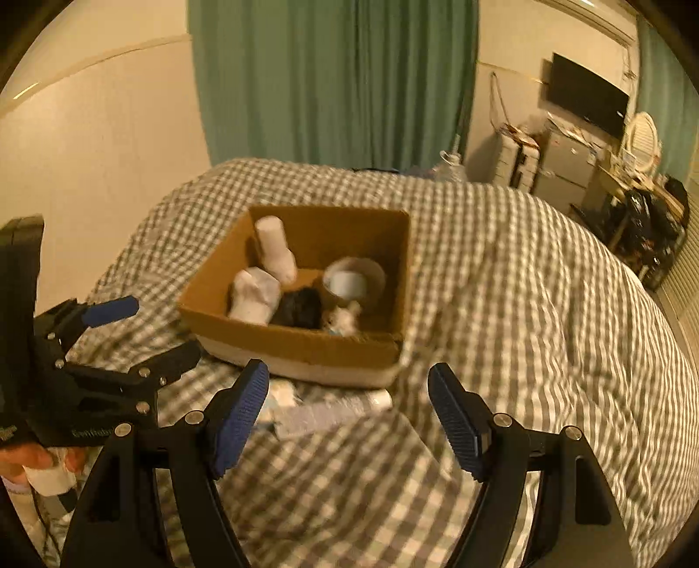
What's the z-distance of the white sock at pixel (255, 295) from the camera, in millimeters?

roughly 288 millimeters

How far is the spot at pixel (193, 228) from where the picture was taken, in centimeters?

roughly 41.6 centimeters

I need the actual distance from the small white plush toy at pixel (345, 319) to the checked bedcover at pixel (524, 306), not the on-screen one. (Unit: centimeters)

roughly 21.7 centimeters

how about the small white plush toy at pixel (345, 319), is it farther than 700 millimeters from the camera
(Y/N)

N

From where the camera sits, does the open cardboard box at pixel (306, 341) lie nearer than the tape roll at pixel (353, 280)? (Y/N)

Y

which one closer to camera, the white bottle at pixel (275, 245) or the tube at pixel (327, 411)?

the tube

